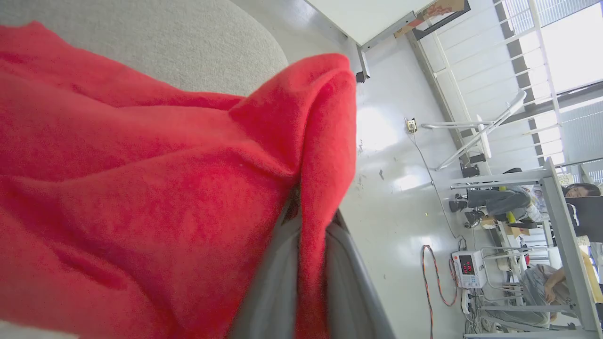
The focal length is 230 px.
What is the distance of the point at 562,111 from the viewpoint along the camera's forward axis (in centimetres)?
265.2
